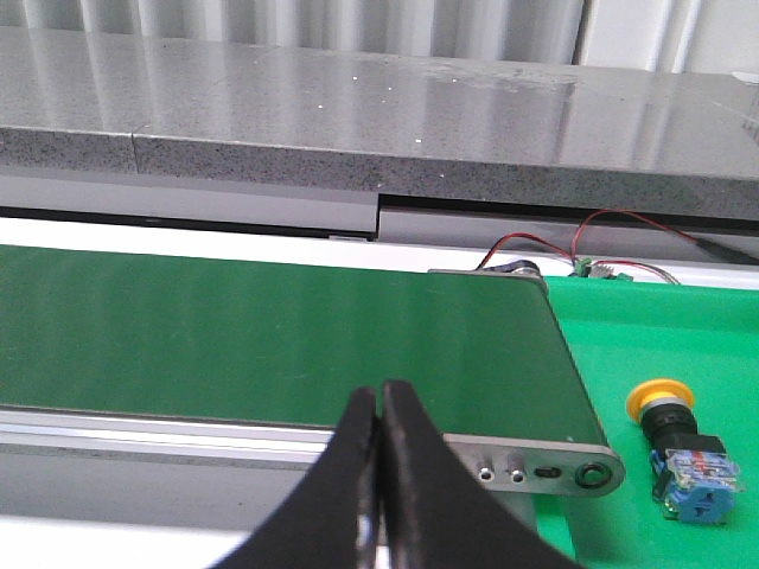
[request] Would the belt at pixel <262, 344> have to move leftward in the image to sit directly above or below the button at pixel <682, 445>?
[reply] No.
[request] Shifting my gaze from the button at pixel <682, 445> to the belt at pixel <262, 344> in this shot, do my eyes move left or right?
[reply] Left.
